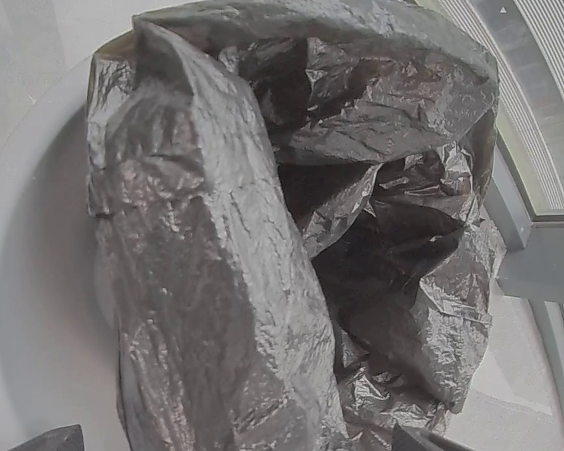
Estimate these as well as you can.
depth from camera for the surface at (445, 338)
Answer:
0.155 metres
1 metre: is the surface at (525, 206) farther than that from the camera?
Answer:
no
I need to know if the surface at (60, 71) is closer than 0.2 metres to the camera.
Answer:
no
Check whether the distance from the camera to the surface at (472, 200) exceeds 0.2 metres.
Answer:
no
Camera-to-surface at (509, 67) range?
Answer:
0.449 metres
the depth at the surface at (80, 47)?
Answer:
0.280 metres
